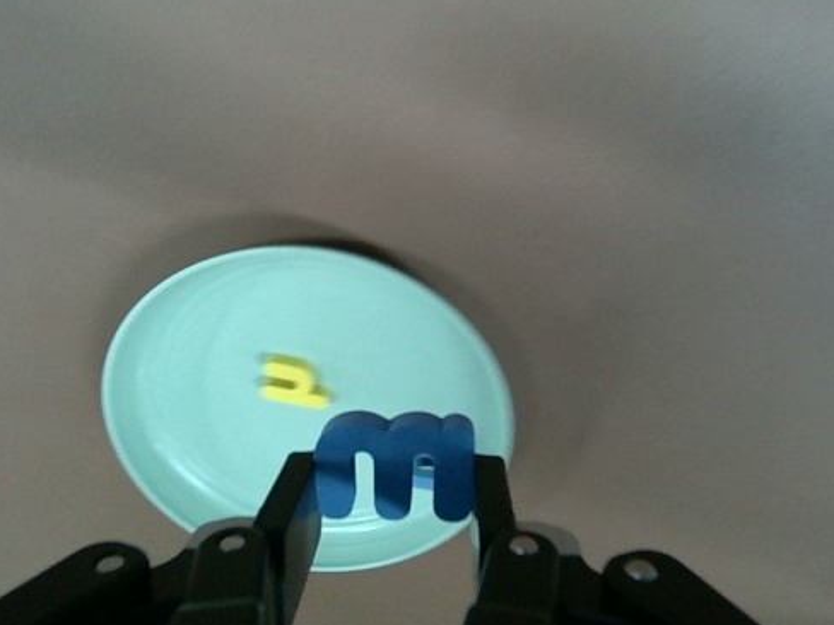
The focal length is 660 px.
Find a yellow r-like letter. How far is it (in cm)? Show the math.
Location: (293, 386)
Edges: (263, 374), (321, 387)
Apparent size = √((321 - 263)² + (387 - 374)²) = 59 px
True size ≈ 3.0 cm
Depth = focal length × true size / apparent size = 660 × 3.0 / 59 = 33.6 cm
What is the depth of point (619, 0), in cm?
26.2
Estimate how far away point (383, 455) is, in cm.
14.4
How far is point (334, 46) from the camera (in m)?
0.274
